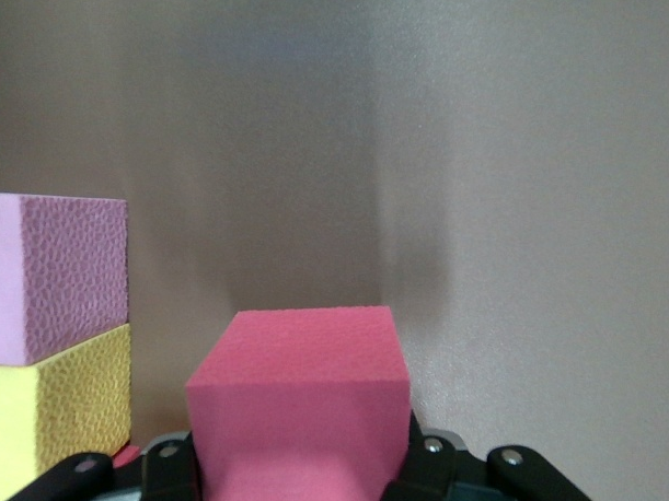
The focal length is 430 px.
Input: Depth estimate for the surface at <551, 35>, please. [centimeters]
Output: 17.7
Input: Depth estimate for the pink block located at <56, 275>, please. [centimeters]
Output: 15.8
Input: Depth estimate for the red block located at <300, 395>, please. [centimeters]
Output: 10.5
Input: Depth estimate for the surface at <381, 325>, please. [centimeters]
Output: 14.4
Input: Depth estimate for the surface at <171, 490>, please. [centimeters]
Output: 9.0
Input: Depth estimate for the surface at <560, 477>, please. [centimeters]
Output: 9.8
